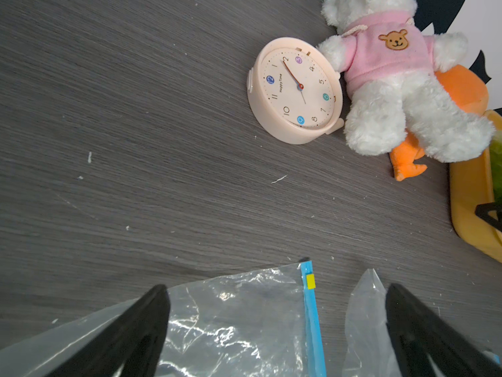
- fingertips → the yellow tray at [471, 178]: 0.431 metres
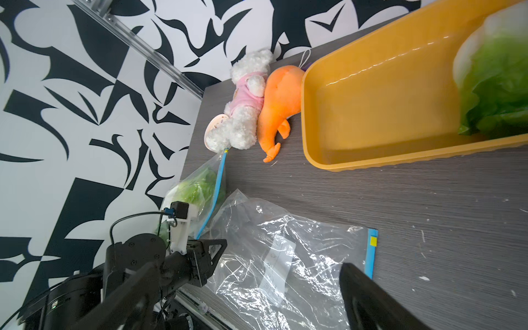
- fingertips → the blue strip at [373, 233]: 0.313 metres
